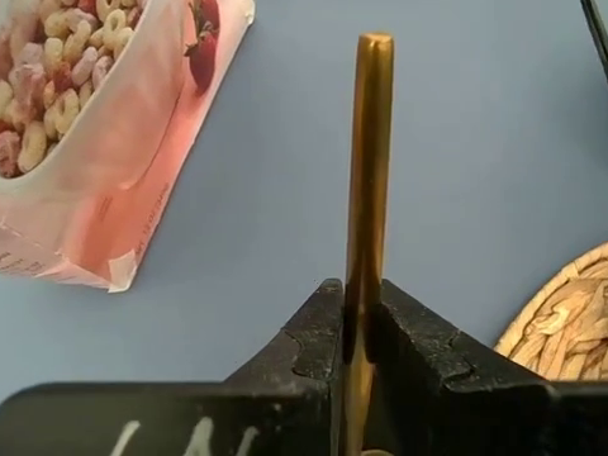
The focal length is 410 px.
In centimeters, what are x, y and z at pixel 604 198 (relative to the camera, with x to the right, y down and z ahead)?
(18.4, -1.8, 24.1)

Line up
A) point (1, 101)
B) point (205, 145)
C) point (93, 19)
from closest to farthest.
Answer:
point (1, 101) → point (93, 19) → point (205, 145)

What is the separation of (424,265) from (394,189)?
4.7 centimetres

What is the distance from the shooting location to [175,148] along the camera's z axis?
21.4 centimetres

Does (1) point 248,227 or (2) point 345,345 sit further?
(1) point 248,227

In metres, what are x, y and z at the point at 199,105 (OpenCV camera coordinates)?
(-0.057, -0.067, 0.226)

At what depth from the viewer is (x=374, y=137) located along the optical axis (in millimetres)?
82

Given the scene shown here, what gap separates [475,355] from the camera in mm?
64

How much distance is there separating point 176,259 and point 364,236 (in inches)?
5.84

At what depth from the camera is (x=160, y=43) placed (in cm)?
17.4

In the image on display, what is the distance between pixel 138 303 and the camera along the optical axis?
20.5cm

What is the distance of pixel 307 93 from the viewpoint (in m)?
0.25

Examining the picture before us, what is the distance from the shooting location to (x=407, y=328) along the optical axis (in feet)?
0.24

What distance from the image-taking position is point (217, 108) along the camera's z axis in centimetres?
24.5

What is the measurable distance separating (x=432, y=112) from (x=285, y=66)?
0.10 meters

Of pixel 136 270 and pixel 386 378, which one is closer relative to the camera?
pixel 386 378

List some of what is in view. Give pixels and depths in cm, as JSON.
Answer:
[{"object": "pink-white cereal box", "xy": [63, 114], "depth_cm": 13.2}, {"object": "wooden spoon", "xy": [365, 190], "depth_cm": 8.6}]

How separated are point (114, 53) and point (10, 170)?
5.8 cm
